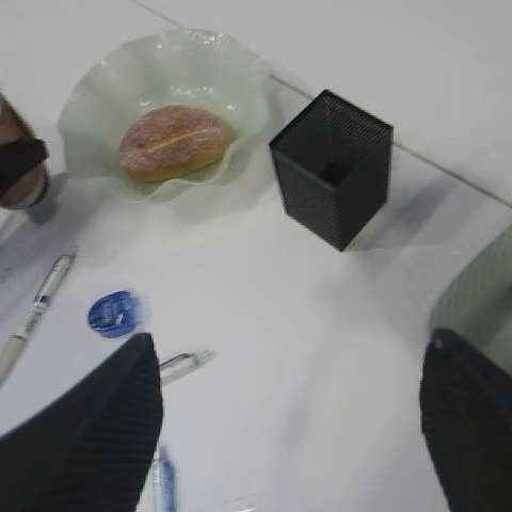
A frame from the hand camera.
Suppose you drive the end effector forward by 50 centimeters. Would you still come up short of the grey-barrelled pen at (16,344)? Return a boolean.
False
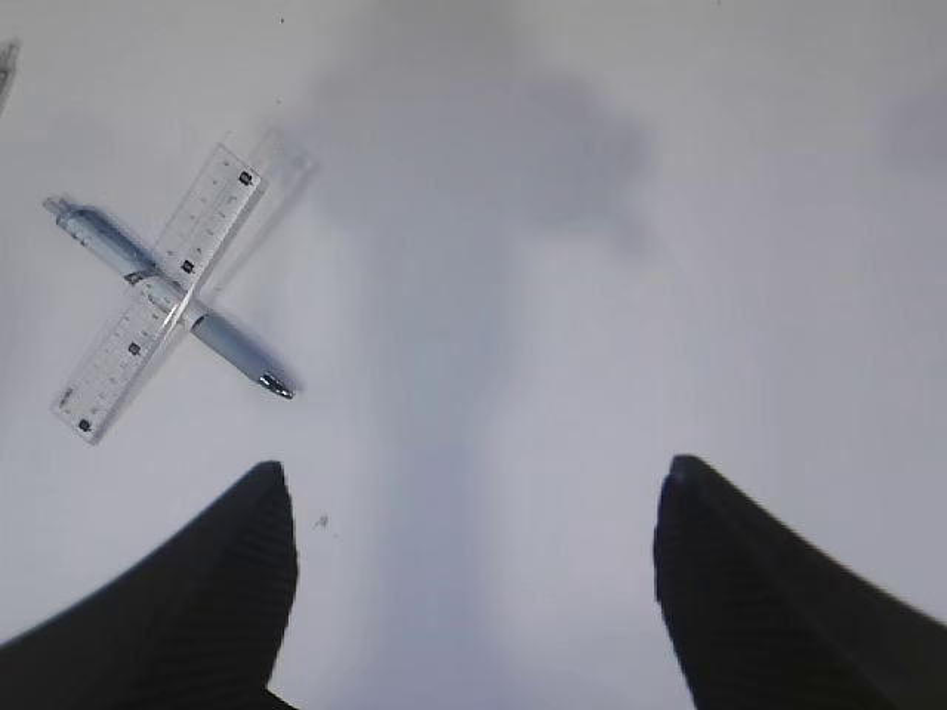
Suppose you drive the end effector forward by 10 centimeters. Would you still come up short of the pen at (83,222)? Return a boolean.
True
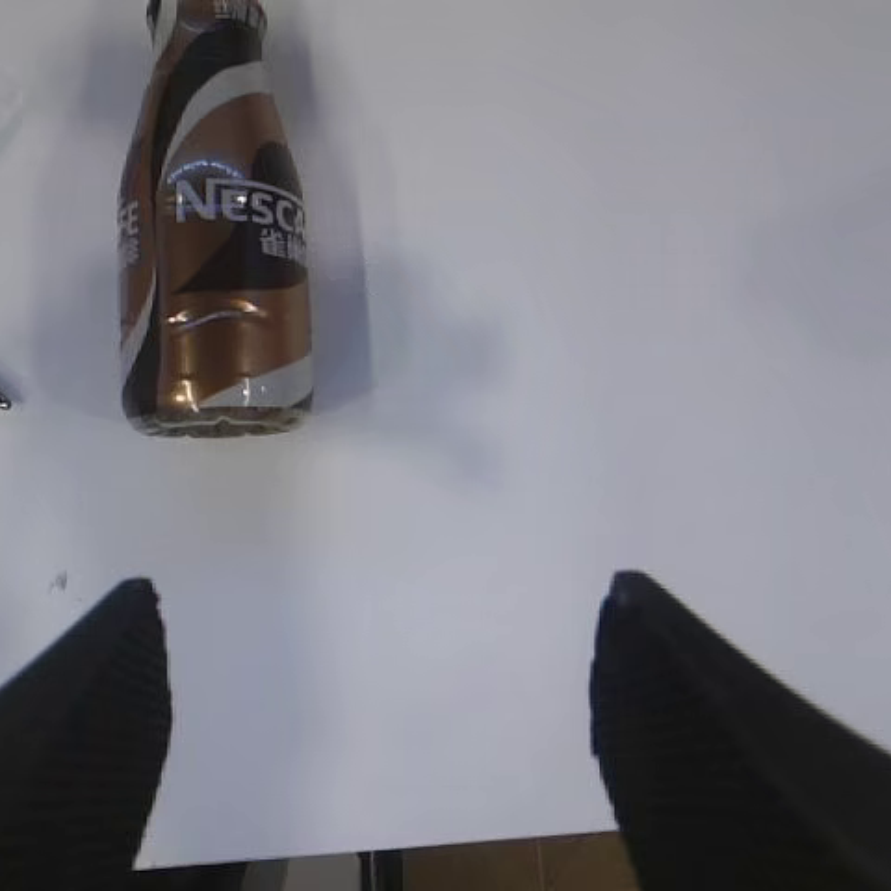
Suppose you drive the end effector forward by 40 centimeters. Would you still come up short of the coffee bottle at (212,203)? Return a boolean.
False
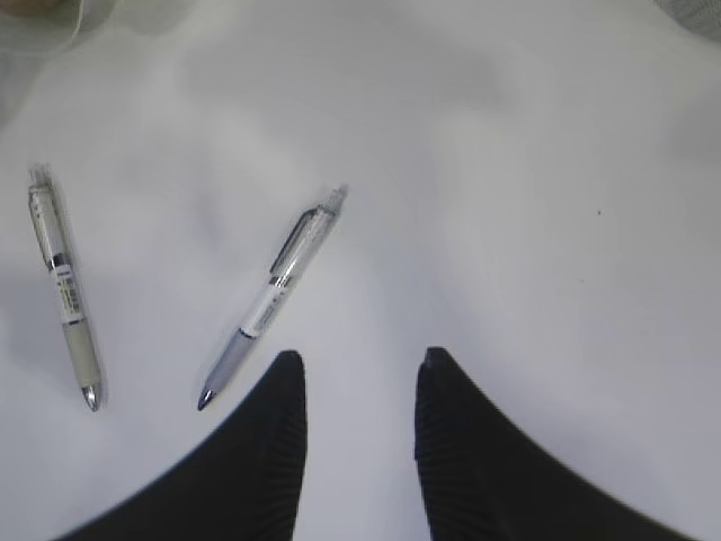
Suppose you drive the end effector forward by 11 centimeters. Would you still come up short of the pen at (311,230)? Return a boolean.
True
